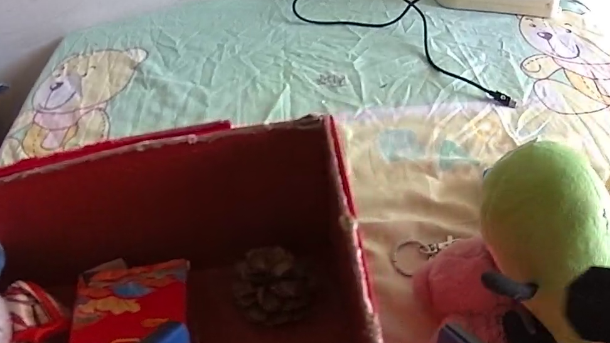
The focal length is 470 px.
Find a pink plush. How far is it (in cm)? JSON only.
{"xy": [460, 301], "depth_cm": 25.8}
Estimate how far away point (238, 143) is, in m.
0.236
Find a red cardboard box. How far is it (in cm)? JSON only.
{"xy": [353, 238], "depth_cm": 18.7}
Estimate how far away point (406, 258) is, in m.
0.325
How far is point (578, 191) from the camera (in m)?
0.204
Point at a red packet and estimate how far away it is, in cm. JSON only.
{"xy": [127, 307], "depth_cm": 26.5}
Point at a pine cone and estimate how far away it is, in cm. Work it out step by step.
Position in the image: (275, 285)
Opposite edges: (231, 292), (321, 279)
Size in the image = √((321 - 231)² + (292 - 279)²) = 91 px
Real size ≈ 5.7 cm
Depth = focal length × real size / size in the image = 470 × 5.7 / 91 = 29.4 cm
